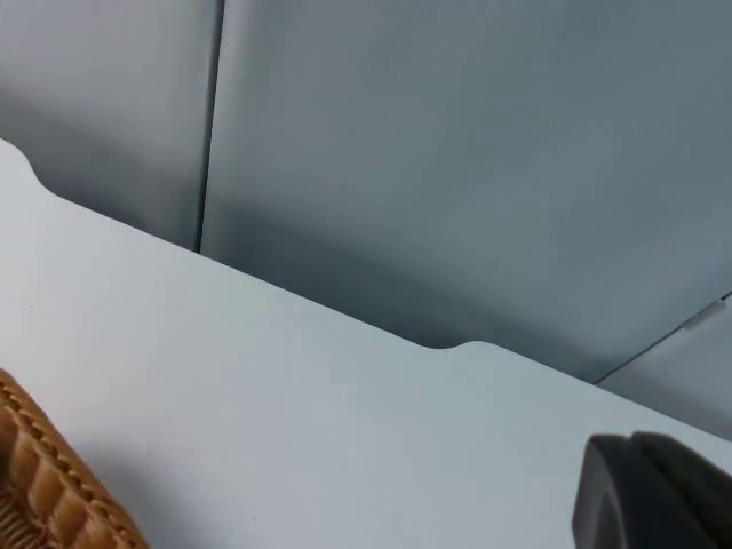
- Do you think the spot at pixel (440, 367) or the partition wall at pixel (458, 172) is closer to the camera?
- the partition wall at pixel (458, 172)
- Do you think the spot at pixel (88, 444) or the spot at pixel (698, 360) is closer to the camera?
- the spot at pixel (88, 444)
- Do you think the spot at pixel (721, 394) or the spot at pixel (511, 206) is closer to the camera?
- the spot at pixel (511, 206)
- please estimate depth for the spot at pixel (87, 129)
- approx. 58.5 centimetres
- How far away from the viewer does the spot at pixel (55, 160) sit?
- approx. 63.7 centimetres
